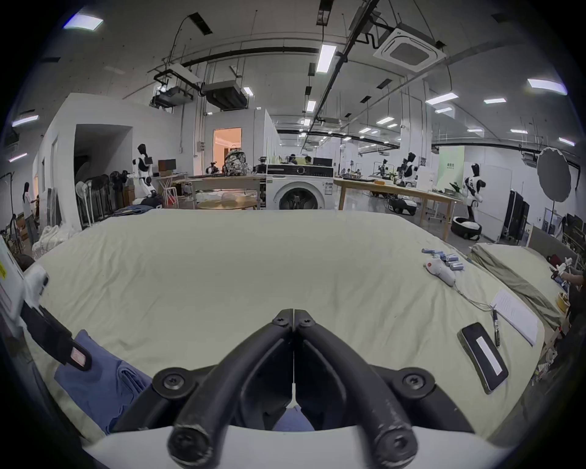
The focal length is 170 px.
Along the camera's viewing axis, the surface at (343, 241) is 61 centimetres out.
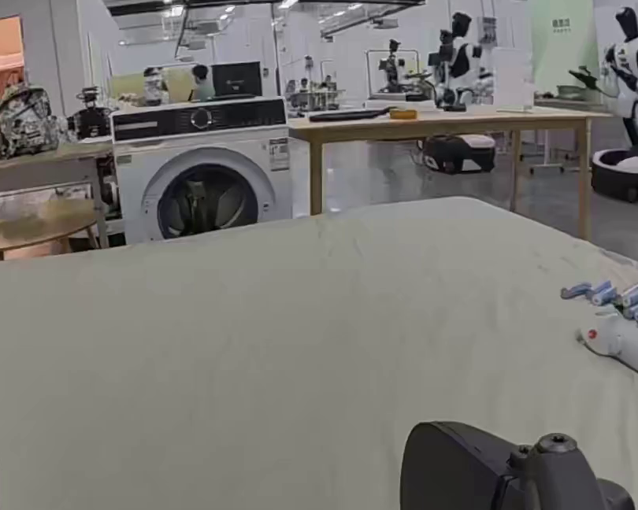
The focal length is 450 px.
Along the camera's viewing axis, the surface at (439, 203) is 115 centimetres out.
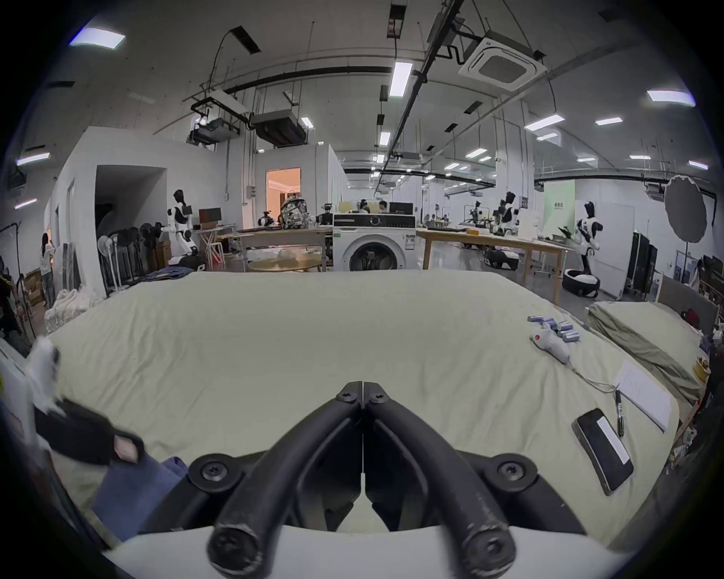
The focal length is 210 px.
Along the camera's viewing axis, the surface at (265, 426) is 24 centimetres out.
